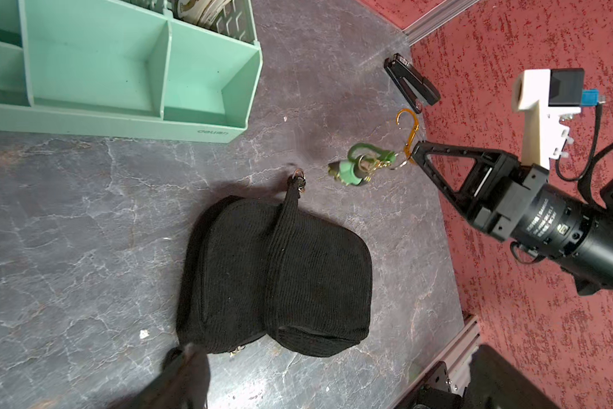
To be level with the bag located at (274, 282), the gripper must still advance sixteen centimetres.
To be level with the green decoration located at (357, 169), the gripper must still advance twenty-two centimetres.
To be level with the strap clasp located at (299, 177), the gripper must still advance thirty centimetres.
Relative to the gripper, the strap clasp located at (299, 177) is on the left.
